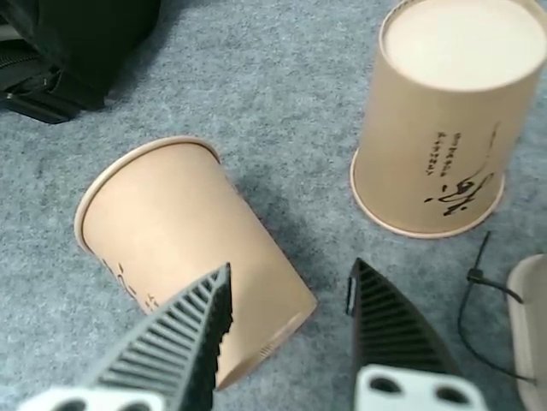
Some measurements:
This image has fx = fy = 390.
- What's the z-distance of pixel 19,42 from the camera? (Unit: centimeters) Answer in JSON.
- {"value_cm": 24.9}
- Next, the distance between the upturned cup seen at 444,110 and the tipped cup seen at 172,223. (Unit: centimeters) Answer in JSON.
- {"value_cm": 10.5}
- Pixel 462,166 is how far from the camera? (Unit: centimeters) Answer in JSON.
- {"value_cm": 15.0}
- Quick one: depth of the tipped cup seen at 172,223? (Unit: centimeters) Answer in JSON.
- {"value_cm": 15.0}
